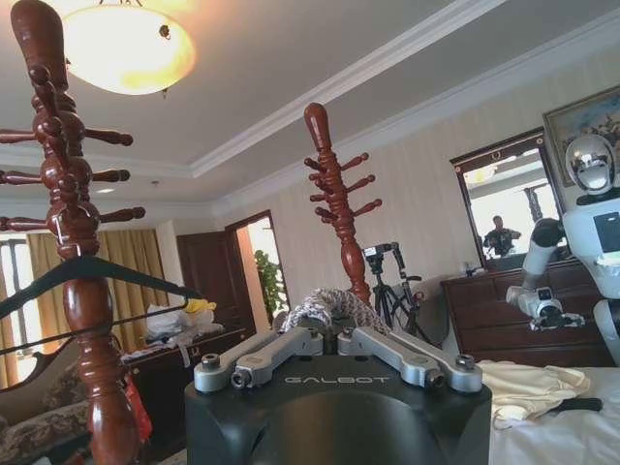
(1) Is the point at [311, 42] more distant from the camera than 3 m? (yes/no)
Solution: no
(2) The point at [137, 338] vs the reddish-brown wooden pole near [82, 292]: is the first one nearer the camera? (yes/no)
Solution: no
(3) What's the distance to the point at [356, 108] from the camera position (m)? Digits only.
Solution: 3.32
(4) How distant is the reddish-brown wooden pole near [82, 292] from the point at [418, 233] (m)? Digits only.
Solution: 3.34
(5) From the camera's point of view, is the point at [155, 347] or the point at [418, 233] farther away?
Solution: point at [418, 233]
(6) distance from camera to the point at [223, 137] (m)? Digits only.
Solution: 3.63
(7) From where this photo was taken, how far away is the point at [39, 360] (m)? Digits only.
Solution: 3.72
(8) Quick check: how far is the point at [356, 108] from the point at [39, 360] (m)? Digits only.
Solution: 3.90
